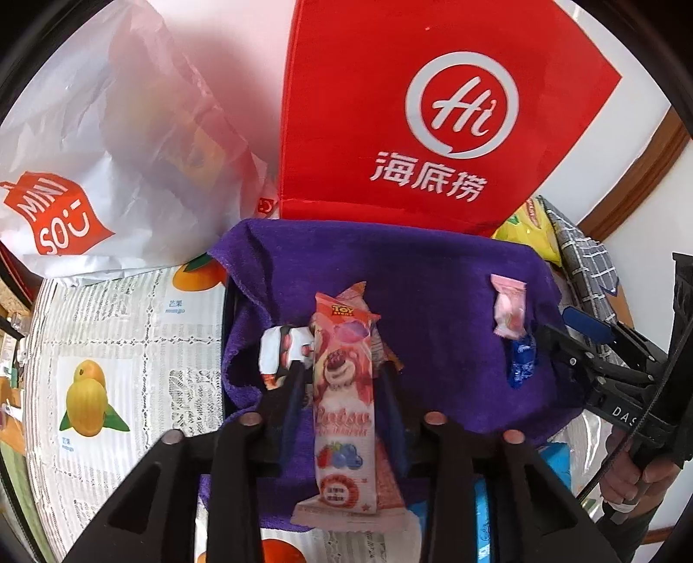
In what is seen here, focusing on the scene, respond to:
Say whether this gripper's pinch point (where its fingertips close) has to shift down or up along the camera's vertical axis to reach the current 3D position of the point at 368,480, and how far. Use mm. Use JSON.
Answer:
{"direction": "down", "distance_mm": 41}

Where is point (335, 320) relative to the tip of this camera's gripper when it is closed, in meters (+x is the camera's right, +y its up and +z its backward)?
(-0.003, 0.025, -0.003)

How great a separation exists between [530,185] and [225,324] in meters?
0.27

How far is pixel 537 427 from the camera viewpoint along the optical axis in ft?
0.61

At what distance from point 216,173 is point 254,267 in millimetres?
76

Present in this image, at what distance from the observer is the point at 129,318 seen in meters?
0.17

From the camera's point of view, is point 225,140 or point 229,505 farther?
point 225,140

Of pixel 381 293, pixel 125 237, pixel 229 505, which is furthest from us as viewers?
pixel 381 293

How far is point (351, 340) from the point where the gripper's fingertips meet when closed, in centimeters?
1.8

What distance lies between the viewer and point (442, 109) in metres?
0.13

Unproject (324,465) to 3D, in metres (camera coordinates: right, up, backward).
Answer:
(-0.008, -0.071, -0.100)

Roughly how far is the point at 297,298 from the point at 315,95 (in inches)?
5.70

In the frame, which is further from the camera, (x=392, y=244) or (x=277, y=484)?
(x=392, y=244)

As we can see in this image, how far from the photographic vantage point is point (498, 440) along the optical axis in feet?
0.22

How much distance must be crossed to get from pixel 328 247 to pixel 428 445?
0.573 ft

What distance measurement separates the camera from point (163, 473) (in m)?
0.05

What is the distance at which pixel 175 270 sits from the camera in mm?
194

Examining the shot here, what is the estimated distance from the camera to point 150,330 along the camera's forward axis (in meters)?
0.17

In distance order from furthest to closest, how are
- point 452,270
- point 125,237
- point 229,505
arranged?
point 452,270
point 125,237
point 229,505

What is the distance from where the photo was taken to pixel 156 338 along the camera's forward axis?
0.17 m

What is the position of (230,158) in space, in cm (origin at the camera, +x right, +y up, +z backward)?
(-8.3, 10.6, -16.5)

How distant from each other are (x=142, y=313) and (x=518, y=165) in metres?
0.33

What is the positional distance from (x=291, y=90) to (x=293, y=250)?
12.6 cm

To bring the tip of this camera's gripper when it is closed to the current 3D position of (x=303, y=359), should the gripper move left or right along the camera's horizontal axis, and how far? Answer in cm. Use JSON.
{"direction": "left", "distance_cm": 2.0}

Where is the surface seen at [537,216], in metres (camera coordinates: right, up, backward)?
(0.284, 0.123, -0.296)

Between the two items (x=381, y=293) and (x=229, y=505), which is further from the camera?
(x=381, y=293)

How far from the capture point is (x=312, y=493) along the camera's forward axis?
0.13 meters
